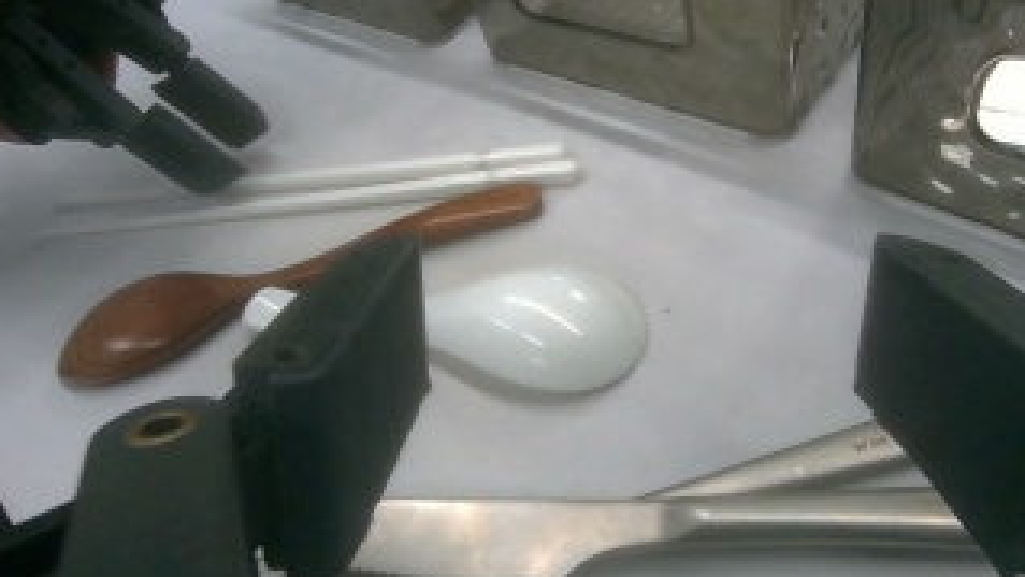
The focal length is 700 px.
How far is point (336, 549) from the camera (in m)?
0.071
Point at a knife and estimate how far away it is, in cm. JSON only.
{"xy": [510, 543], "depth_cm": 16.2}
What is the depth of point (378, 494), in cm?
8.1
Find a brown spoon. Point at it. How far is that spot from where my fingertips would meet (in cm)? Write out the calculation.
Where the fingertips would meet: pixel (634, 283), depth ~ 11.2 cm
Brown spoon: pixel (159, 317), depth ~ 24.1 cm
Ahead = object depth - fingertip depth = 24.1 - 11.2 = 12.9 cm
Right of the fingertips ~ -15.4 cm
Down from the fingertips ~ 2.1 cm
Distance = sqrt(ahead**2 + right**2 + down**2) = sqrt(12.9**2 + (-15.4)**2 + 2.1**2) = 20.2 cm
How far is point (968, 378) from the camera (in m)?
0.077
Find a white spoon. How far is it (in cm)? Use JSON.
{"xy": [543, 327], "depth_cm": 21.3}
